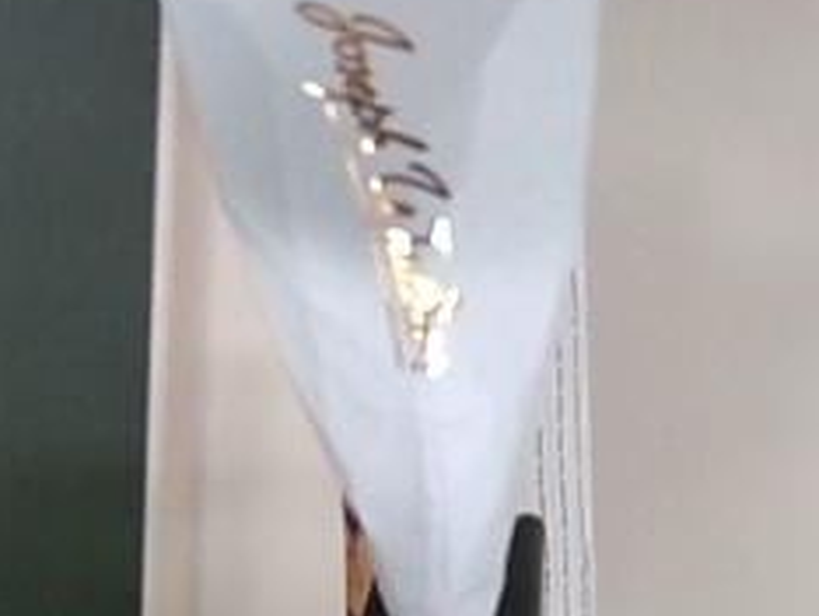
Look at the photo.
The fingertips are 4.7 inches off the table.
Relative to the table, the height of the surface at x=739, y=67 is 0.0 inches.
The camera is 10.3 inches above the table.
